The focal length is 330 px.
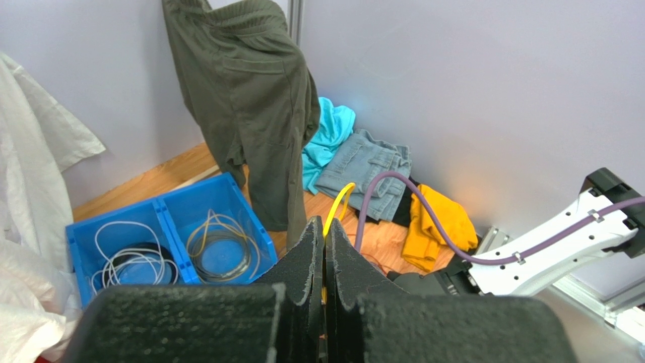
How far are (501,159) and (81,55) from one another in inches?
34.36

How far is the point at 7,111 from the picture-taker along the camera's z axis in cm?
48.9

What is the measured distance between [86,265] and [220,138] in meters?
0.346

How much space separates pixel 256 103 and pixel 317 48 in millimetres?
458

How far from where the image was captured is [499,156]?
745mm

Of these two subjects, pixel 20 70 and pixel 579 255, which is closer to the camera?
pixel 579 255

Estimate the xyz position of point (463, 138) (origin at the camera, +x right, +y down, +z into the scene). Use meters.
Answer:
(0.327, -0.109, 0.780)

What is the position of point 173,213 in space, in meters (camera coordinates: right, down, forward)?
(-0.321, 0.060, 0.681)

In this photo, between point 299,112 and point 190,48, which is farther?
point 190,48

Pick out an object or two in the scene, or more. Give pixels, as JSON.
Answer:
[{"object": "thin yellow cable", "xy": [338, 198]}]

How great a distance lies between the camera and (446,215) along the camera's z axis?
0.812m

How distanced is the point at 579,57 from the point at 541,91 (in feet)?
0.255

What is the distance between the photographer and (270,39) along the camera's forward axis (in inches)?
17.94

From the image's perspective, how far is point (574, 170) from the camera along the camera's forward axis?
0.657 m

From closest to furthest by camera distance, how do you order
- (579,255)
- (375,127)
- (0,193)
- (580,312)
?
(579,255) < (0,193) < (580,312) < (375,127)

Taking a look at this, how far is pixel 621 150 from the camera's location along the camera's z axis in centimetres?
59.1

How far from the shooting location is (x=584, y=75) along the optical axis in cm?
57.0

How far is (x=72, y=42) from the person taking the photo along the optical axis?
1.841 feet
